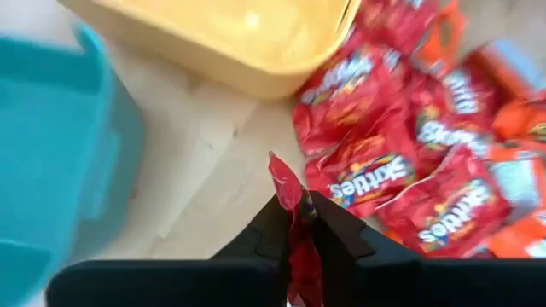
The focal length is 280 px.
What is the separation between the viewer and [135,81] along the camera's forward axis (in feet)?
0.708

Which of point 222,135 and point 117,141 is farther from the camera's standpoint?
point 222,135

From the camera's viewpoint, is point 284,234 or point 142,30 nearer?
point 284,234

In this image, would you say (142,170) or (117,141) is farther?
(142,170)

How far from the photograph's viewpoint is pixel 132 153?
0.591ft

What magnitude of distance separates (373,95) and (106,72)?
17.1cm

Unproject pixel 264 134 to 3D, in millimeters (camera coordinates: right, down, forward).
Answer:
(-8, -17, 216)

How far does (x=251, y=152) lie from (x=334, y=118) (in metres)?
0.068

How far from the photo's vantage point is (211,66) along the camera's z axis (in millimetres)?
175

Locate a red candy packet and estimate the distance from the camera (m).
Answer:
[296, 223], 0.089 m

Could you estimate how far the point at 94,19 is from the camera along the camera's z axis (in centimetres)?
17.5

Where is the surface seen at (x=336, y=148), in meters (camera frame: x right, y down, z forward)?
(0.046, -0.006, 0.208)

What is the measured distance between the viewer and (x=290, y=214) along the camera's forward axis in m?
0.084

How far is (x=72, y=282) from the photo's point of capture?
0.113ft

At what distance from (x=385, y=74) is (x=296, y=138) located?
0.082m

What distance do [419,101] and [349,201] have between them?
8.9 centimetres

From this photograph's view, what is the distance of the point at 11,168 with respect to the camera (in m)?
0.198

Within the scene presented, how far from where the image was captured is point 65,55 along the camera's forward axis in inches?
6.66
